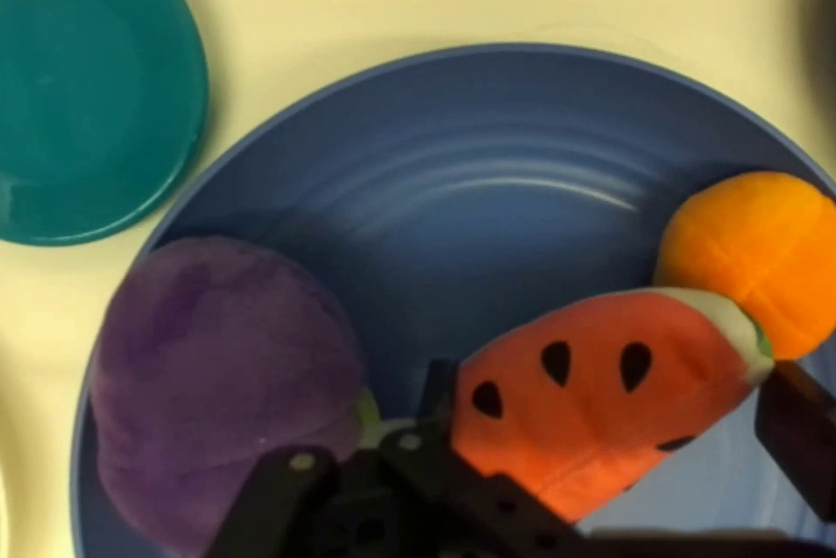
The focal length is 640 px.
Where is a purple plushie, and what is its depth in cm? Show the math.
Location: (219, 367)
Edge pixels: (95, 459), (332, 298)
Apparent size = sqrt((332 - 95)**2 + (459 - 298)**2) = 287 px
Actual size ~ 6.9 cm
Distance = focal length * actual size / apparent size = 640 * 6.9 / 287 = 15.4 cm
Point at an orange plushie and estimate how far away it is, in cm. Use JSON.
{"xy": [762, 252], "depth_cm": 17.4}
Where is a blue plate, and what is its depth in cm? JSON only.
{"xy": [464, 112], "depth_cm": 20.1}
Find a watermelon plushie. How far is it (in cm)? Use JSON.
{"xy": [604, 384], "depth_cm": 15.0}
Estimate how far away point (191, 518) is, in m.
0.154
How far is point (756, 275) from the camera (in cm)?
17.3
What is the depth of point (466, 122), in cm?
20.4
